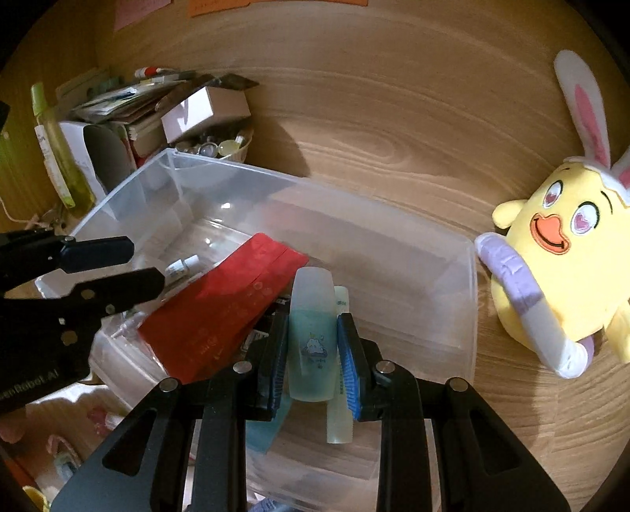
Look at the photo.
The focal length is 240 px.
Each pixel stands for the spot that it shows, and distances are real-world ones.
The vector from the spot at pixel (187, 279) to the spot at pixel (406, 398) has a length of 6.7 inches.
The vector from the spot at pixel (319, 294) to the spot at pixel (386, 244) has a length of 2.8 inches.
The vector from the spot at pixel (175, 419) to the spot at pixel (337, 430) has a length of 3.8 inches.
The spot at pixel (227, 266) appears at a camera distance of 6.9 inches.
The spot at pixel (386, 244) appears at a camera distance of 6.5 inches.
